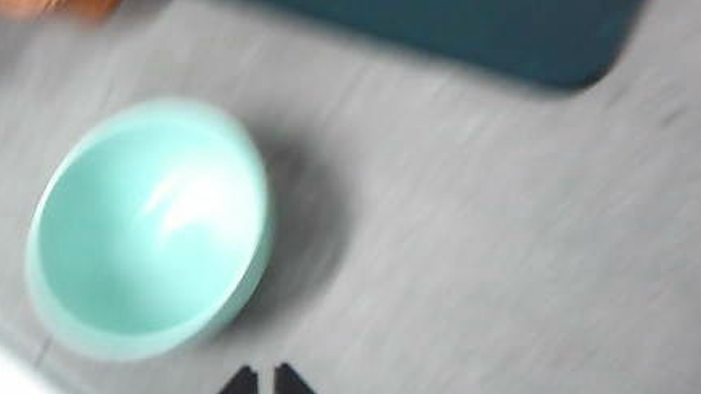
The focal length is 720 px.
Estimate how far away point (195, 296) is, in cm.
36.2
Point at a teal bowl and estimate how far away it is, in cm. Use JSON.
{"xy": [150, 233], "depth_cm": 38.7}
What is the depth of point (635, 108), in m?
0.322
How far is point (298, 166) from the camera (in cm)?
37.5
